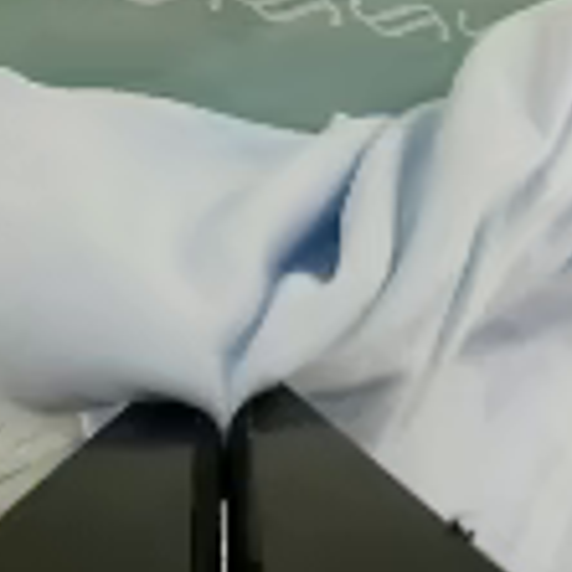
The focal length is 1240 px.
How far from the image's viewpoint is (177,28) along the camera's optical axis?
271mm

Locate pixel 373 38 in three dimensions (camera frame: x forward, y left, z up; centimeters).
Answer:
(30.3, -2.2, 6.1)

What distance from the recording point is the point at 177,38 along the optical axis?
10.70 inches

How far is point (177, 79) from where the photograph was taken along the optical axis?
273 mm

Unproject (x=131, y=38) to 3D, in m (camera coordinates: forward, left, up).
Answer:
(0.265, 0.033, 0.054)

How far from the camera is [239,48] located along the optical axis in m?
0.281

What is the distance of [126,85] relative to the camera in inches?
10.45

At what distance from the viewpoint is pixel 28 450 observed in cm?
26.1

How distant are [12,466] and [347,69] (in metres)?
0.122

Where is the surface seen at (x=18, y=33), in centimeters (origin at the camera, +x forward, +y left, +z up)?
(25.0, 5.5, 5.2)

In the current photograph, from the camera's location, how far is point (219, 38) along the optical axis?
0.277 m

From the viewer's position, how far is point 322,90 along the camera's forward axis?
0.295 meters

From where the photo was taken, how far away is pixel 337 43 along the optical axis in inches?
11.67
